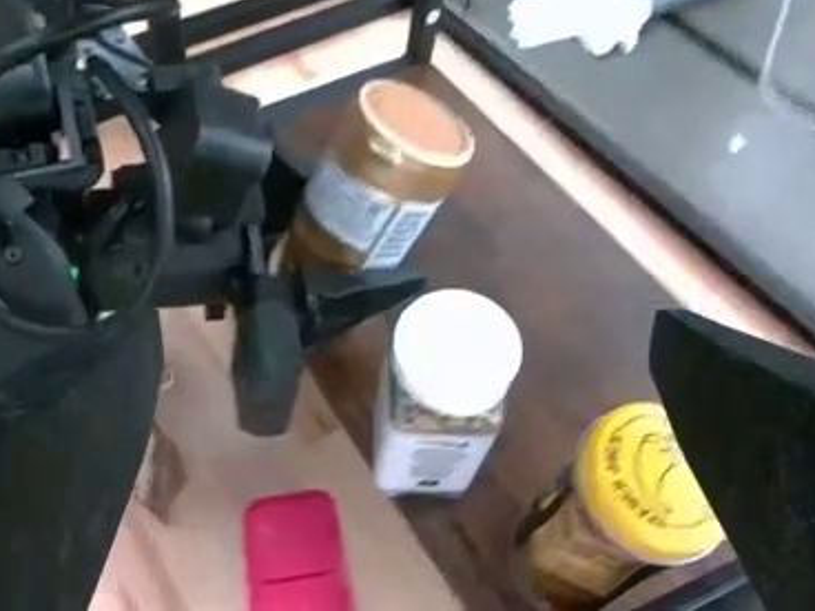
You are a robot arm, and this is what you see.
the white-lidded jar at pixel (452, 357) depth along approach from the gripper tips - 12.6 centimeters
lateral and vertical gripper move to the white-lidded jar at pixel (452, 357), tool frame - right 2.8 centimeters / down 8.2 centimeters
